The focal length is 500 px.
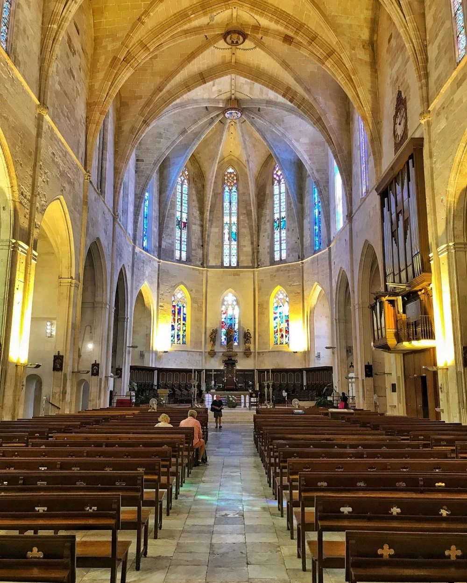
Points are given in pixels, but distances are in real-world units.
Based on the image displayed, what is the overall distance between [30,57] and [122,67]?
6332 millimetres

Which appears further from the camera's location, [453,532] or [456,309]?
[456,309]

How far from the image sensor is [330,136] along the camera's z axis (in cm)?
2466

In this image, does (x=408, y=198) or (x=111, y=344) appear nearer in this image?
(x=408, y=198)

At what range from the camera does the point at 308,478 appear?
4.82 m

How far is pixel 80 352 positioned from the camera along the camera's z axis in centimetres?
2220

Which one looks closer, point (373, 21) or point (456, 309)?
point (456, 309)

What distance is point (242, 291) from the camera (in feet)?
117

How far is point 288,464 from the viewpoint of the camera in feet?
18.3

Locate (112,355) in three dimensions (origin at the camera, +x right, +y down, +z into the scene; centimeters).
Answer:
(-669, 352, 2755)

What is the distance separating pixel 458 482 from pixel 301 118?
27.1m

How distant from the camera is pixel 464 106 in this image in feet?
41.9

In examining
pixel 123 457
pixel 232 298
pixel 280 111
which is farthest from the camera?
pixel 232 298

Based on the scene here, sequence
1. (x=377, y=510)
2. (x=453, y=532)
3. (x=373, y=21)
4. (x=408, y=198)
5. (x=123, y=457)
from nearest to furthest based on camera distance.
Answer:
(x=453, y=532) → (x=377, y=510) → (x=123, y=457) → (x=408, y=198) → (x=373, y=21)

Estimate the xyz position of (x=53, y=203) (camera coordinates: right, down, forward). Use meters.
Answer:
(-6.24, -3.06, 17.27)

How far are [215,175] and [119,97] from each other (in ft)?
39.9

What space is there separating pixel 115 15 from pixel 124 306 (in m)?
14.6

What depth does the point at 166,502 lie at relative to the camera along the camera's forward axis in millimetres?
7262

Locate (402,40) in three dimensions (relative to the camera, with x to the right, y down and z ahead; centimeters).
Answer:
(607, -903, 1795)

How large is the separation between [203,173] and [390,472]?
110 ft

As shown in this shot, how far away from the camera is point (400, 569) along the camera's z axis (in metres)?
3.00

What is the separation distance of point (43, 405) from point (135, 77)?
630 inches

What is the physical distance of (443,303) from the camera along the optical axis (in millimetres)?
13922
